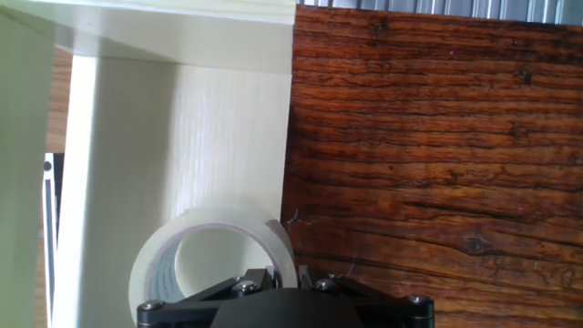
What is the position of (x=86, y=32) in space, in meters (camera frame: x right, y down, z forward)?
(-0.121, -0.074, 0.241)

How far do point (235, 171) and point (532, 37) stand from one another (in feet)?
1.609

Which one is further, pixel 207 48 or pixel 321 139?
pixel 321 139

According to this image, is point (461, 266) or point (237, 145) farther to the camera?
point (461, 266)

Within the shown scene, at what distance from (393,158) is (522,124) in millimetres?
184

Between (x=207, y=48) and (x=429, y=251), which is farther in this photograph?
(x=429, y=251)

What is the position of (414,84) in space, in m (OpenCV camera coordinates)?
(0.166, -0.105, 0.568)

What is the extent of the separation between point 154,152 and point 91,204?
59mm

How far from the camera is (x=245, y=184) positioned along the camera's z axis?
30.5 centimetres

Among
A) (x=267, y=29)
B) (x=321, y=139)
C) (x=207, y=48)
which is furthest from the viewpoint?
(x=321, y=139)

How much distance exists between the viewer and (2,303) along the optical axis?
22.9 centimetres

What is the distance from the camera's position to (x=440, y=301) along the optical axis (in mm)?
569

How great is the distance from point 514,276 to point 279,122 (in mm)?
452

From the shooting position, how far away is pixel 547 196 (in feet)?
1.874

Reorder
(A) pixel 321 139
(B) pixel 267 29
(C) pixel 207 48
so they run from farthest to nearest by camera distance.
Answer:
1. (A) pixel 321 139
2. (C) pixel 207 48
3. (B) pixel 267 29

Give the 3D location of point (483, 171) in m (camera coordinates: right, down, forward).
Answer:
(0.261, 0.016, 0.570)

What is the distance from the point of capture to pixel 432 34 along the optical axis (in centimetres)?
56.9

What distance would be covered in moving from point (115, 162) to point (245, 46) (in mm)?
136

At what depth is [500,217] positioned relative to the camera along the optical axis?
57.0 centimetres

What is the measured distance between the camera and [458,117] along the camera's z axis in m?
0.569

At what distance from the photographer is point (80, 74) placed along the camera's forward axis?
0.987 feet

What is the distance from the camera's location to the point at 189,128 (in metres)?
0.304

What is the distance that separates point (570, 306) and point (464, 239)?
177 millimetres
